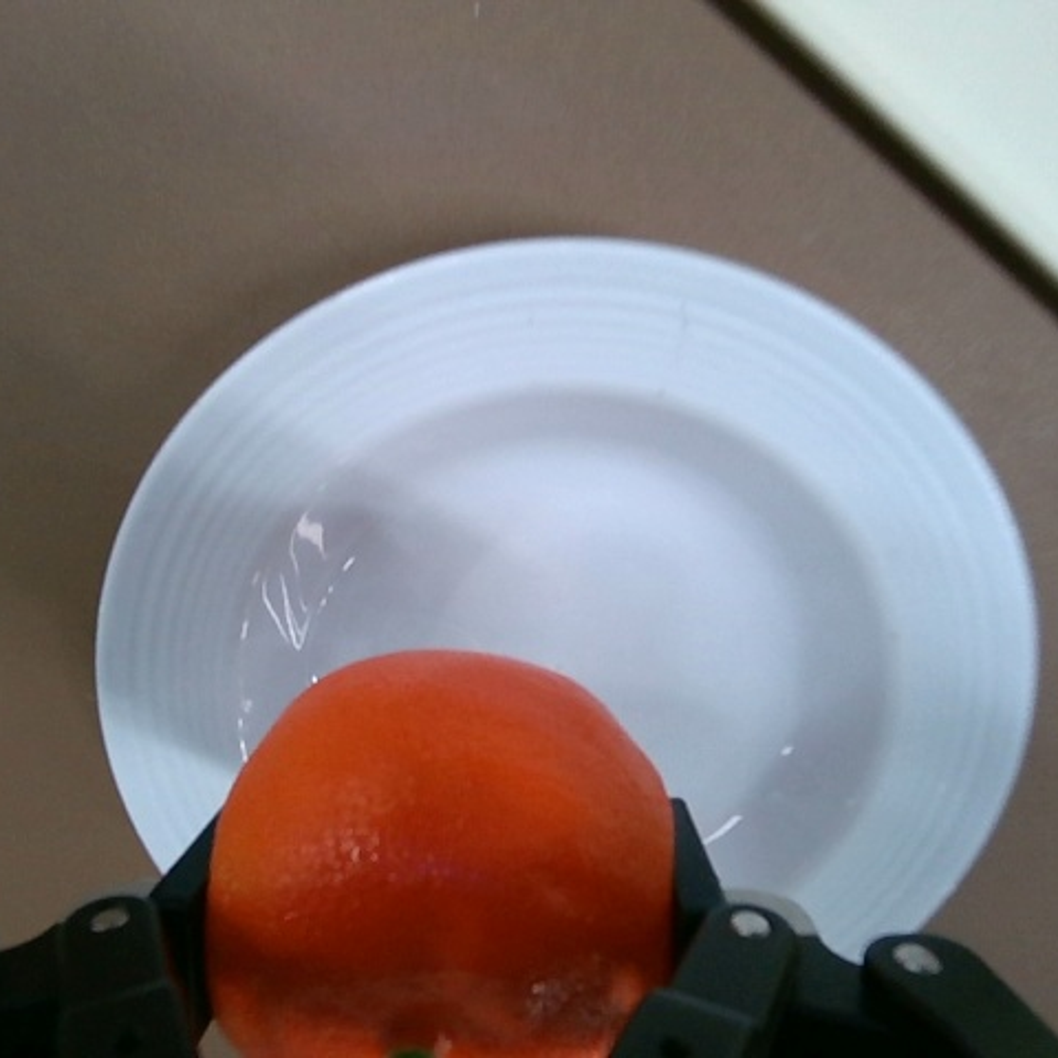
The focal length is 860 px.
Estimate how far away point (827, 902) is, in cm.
23.0
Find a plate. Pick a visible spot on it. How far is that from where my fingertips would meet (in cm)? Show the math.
Where the fingertips would meet: at (458, 861), depth ≈ 16.4 cm
Plate: at (620, 463), depth ≈ 20.6 cm
Ahead = object depth − fingertip depth = 20.6 − 16.4 = 4.2 cm
Right of the fingertips ≈ 3.6 cm
Down from the fingertips ≈ -8.0 cm
Total distance = √(ahead² + right² + down²) = √(4.2² + 3.6² + (-8.0)²) = 9.7 cm
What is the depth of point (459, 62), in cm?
18.6
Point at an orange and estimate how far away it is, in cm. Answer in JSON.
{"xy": [444, 849], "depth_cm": 10.7}
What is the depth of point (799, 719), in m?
0.225
